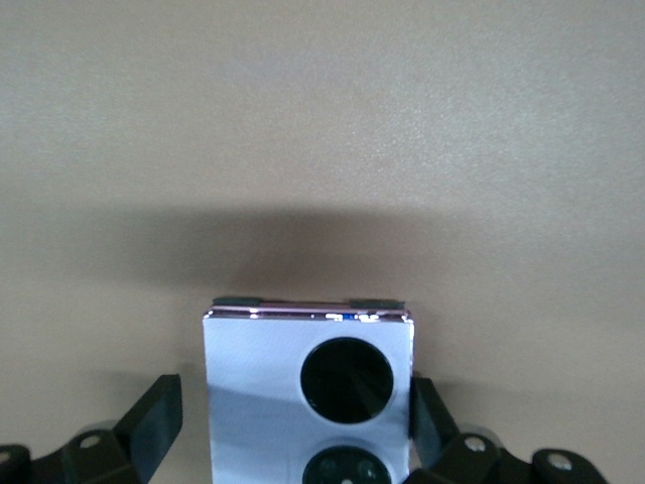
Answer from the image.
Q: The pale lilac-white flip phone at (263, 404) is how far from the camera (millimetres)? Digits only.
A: 140
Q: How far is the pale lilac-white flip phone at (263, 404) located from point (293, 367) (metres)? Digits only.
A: 0.019
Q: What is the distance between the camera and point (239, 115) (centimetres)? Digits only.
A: 14.5
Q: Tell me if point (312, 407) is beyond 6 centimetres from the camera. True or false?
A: true
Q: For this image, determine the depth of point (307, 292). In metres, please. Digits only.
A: 0.151
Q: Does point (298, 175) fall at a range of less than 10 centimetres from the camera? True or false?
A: false
